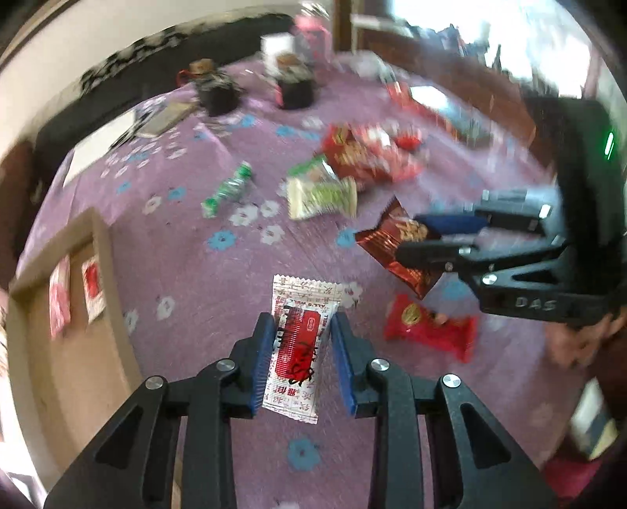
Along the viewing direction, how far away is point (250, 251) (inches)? 7.5 in
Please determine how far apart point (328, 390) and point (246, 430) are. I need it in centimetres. 6.0 cm
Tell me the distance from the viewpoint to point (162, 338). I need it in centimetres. 15.3 cm
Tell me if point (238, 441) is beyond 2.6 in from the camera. yep
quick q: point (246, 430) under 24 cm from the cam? yep
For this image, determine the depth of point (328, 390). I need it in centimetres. 13.5 cm
